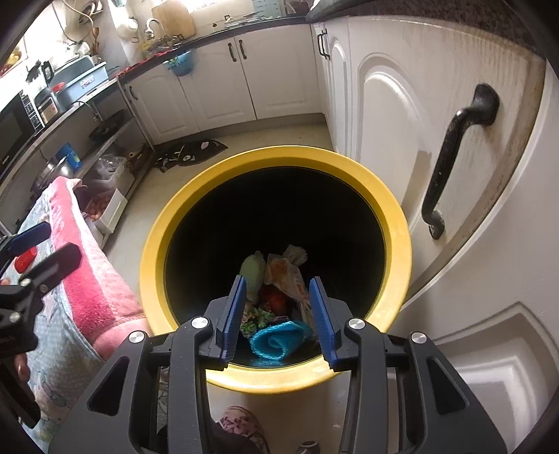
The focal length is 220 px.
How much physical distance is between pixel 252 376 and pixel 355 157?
46.8 cm

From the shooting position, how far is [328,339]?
0.074 m

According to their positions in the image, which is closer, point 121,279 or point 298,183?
point 121,279

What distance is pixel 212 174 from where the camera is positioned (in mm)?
263

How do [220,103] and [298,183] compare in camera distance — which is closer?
[298,183]

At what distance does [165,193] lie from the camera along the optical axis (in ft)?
3.696

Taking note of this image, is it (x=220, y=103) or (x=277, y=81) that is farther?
(x=220, y=103)

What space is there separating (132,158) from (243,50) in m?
0.967

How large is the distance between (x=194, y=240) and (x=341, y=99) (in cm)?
55.6

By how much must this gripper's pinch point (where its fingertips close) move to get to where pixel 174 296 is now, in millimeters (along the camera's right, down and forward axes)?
(-110, 34, 71)

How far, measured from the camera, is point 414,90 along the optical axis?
133mm

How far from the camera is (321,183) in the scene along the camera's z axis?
10.19 inches

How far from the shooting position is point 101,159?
90.2cm

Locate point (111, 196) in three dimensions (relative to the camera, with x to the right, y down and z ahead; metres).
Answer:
(-0.989, -0.201, 0.982)

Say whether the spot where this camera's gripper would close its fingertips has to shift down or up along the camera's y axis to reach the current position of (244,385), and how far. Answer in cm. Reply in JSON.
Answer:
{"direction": "down", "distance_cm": 6.9}

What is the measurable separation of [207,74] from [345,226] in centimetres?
125.0

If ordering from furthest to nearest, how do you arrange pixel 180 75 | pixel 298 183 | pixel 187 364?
1. pixel 180 75
2. pixel 298 183
3. pixel 187 364

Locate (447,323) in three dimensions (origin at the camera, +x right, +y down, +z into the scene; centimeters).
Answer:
(12.9, 7.1, 11.3)

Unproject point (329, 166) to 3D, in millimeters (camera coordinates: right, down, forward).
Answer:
(61, -73, 237)

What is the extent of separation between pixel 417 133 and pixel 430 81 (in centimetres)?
5.7

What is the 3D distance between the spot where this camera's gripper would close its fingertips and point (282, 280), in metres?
0.232

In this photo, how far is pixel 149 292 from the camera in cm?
17.6

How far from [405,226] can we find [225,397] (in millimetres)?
645

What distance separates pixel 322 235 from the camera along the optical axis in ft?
1.080

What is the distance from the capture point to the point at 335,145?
84.0cm

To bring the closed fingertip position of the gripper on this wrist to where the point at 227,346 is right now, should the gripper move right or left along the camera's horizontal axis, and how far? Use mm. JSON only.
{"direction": "left", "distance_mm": 19}

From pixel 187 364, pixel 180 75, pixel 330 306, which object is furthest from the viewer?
pixel 180 75
